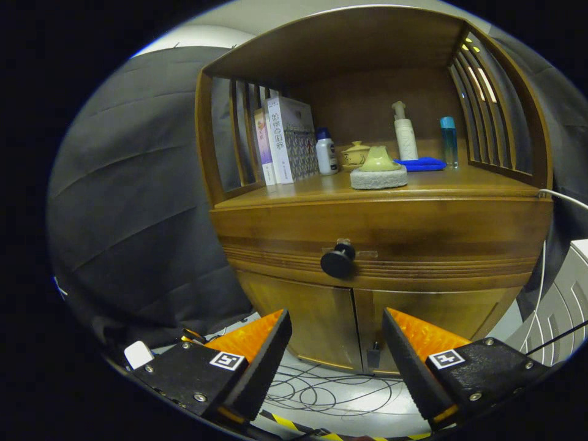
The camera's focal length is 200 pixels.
Q1. Report the depth value at the countertop at (458, 184).
A1. 18.5 cm

Q2. Report the depth value at the sponge at (378, 176).
A2. 21.9 cm

Q3. Report the depth value at the spot at pixel (326, 285).
A3. 30.6 cm

Q4. Report the depth value at the spot at pixel (305, 188).
A4. 34.0 cm

